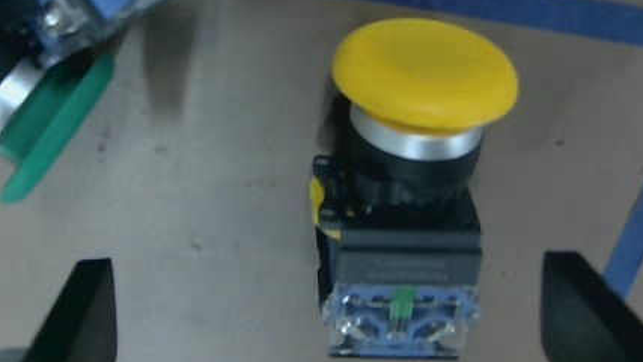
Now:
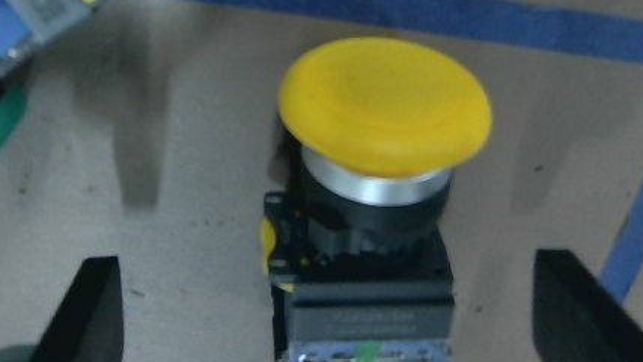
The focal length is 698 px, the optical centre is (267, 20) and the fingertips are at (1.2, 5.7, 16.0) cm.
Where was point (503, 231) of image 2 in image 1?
[527, 199]
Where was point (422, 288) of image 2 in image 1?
[454, 239]
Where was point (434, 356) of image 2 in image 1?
[463, 303]
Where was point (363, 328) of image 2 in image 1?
[401, 273]
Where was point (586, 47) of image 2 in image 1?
[605, 32]
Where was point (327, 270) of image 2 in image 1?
[370, 218]
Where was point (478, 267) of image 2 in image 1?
[504, 230]
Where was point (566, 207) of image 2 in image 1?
[585, 180]
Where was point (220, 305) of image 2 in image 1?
[269, 260]
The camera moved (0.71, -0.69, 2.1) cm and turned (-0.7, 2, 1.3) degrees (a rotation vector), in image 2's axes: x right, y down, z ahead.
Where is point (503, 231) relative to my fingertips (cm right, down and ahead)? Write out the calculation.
Same point in image 1: (527, 199)
Lens distortion: small
With the camera's turn undone = (527, 199) rotated by (0.7, -2, -1.3) degrees = (503, 182)
Shift in y = 182 − 231 = -49 px
Pixels from centre = 182 − 20 = 162 px
Depth = (focal length × move down − pixels from centre × move ahead) ÷ shift = (698 × (-0.69) − 162 × 2.1) ÷ (-49) = (-481.62 − 340.2) ÷ (-49) = -821.82 ÷ (-49) = 16.8 cm
Right of the camera = (x − centre x) × depth ÷ focal length = (503 − 267) × 16.8 ÷ 698 = 5.7 cm
Down from the camera = (y − centre y) × depth ÷ focal length = (231 − 20) × 16.8 ÷ 698 = 5.1 cm
From the fingertips = (right, down, depth) − fingertips = (5.7, 5.1, 16.8) − (1.2, 5.7, 16.0) = (4.5, -0.6, 0.8) cm
Between the fingers? maybe
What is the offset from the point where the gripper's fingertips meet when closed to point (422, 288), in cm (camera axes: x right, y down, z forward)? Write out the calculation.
Same point in image 1: (454, 239)
Lens distortion: small
With the camera's turn undone = (454, 239) rotated by (0.7, -2, -1.3) degrees = (432, 224)
Shift in y = 224 − 288 = -64 px
Pixels from centre = 224 − 20 = 204 px
Depth = (focal length × move down − pixels from centre × move ahead) ÷ shift = (698 × (-0.69) − 204 × 2.1) ÷ (-64) = (-481.62 − 428.4) ÷ (-64) = -910.02 ÷ (-64) = 14.2 cm
Right of the camera = (x − centre x) × depth ÷ focal length = (422 − 267) × 14.2 ÷ 698 = 3.2 cm
Down from the camera = (y − centre y) × depth ÷ focal length = (288 − 20) × 14.2 ÷ 698 = 5.5 cm
From the fingertips = (right, down, depth) − fingertips = (3.2, 5.5, 14.2) − (1.2, 5.7, 16.0) = (2.0, -0.2, -1.8) cm
Between the fingers? yes
